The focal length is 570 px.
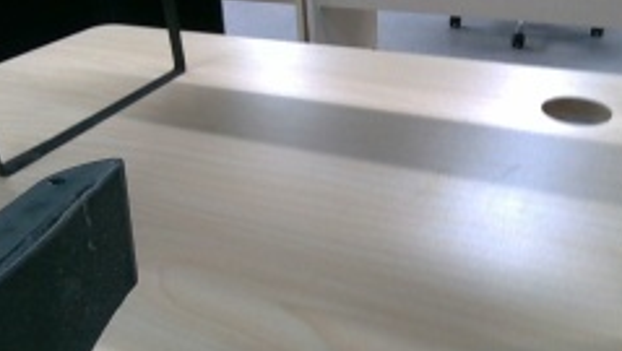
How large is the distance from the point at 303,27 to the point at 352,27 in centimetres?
25.5

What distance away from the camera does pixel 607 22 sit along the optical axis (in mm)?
1407

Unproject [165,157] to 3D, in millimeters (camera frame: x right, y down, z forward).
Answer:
(-108, -14, 428)

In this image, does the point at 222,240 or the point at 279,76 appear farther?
the point at 279,76

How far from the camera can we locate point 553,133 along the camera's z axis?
0.412 metres

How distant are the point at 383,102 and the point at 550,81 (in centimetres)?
15.5

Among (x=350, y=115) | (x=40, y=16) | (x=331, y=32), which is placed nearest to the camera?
(x=350, y=115)

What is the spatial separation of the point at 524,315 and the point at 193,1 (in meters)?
1.275

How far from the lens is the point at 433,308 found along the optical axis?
0.278 metres

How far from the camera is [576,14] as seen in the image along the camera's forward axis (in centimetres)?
143.1

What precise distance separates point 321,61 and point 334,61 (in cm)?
1.4

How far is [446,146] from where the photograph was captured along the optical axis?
1.343 feet

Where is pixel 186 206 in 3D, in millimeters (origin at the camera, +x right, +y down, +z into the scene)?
(-80, 20, 370)

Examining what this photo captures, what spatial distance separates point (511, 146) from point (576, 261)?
125 millimetres

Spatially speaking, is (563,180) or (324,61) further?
(324,61)

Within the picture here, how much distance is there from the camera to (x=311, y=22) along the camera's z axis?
5.842 ft

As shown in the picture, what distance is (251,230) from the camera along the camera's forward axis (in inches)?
13.50

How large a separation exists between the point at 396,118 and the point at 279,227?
16.1 cm

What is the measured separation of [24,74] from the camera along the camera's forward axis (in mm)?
609

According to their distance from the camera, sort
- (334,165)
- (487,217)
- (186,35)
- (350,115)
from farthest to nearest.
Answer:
(186,35) > (350,115) > (334,165) > (487,217)

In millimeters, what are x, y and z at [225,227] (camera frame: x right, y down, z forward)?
(-51, 31, 346)

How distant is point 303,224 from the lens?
0.344 meters

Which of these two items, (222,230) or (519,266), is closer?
(519,266)
